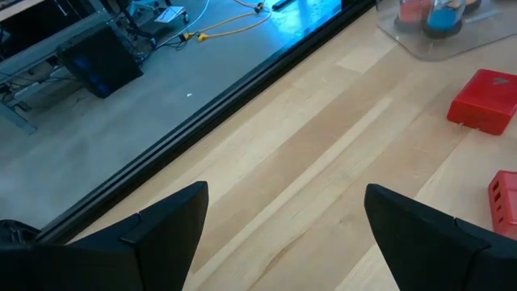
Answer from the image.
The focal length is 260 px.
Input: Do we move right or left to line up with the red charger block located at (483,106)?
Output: Right.
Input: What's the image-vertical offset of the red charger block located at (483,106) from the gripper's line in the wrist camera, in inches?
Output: 0.4 inches up.
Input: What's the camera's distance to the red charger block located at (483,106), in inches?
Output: Approx. 9.3 inches.
